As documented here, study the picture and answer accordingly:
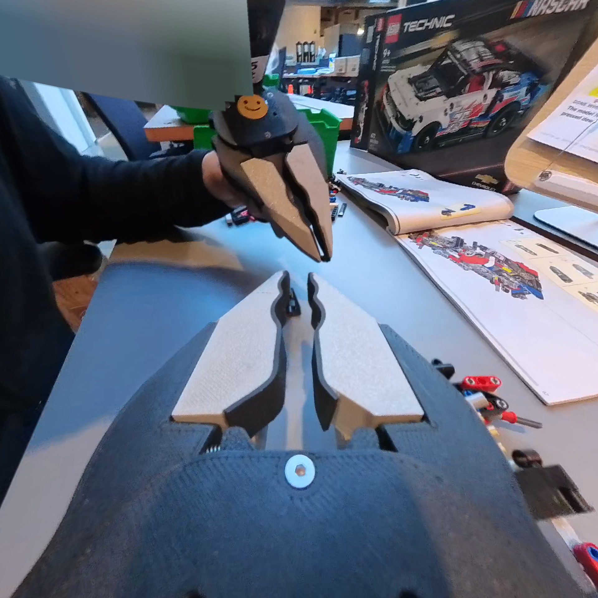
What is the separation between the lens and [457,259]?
307 millimetres

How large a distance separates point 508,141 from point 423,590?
1.932ft

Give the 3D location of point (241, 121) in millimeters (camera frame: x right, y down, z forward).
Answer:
(-48, -148, 210)

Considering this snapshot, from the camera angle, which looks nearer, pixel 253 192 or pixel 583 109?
pixel 253 192

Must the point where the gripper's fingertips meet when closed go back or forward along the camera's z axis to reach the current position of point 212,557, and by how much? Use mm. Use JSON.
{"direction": "back", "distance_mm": 113}

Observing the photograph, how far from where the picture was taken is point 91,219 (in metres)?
0.33

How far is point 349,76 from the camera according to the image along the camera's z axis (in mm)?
2826

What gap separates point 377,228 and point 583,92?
281mm

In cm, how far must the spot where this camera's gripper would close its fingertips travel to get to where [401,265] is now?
20.3

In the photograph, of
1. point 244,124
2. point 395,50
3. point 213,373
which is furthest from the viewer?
point 395,50

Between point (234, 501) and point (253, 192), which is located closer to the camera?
point (234, 501)

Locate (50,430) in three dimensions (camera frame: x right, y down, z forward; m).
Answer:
(-0.172, 0.092, 0.174)

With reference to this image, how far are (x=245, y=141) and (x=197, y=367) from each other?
0.651ft

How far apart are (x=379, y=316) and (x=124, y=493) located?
0.752 feet

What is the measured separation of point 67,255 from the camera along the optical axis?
34.2cm

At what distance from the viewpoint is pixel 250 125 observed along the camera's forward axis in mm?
210

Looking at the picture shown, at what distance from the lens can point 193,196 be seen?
1.046ft

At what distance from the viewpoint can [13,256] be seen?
20.7 cm

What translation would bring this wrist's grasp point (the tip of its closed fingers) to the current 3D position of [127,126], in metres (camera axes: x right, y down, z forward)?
(-0.657, -0.647, 0.808)

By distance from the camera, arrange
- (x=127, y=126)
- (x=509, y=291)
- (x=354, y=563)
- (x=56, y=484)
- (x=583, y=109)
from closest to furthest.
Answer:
1. (x=354, y=563)
2. (x=56, y=484)
3. (x=509, y=291)
4. (x=583, y=109)
5. (x=127, y=126)

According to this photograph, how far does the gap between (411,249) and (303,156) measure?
0.19 meters

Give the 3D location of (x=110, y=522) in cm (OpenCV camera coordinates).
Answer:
(-3.2, 3.8, 4.3)

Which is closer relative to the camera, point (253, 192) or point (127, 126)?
point (253, 192)

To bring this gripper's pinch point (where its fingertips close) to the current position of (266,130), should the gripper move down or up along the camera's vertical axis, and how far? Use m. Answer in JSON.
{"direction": "up", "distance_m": 0.128}

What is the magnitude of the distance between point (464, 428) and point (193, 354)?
7.9 cm

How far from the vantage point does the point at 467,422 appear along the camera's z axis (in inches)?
2.48

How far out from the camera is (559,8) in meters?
0.33
